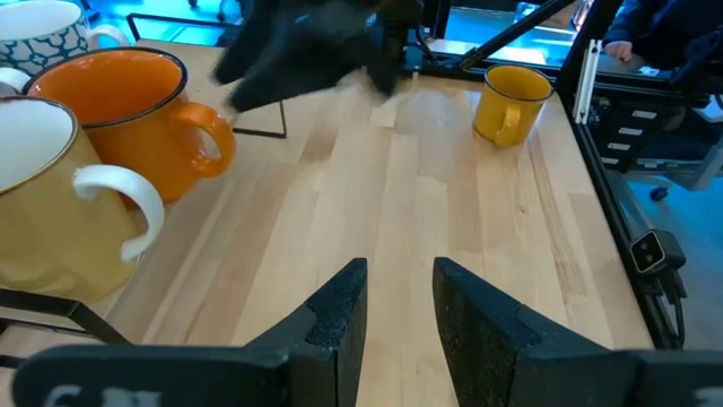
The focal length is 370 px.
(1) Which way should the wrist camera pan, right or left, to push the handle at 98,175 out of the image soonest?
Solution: Right
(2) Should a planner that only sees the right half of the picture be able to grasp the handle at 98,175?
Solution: No
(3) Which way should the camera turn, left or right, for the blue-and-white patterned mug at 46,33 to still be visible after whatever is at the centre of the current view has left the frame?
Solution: Left
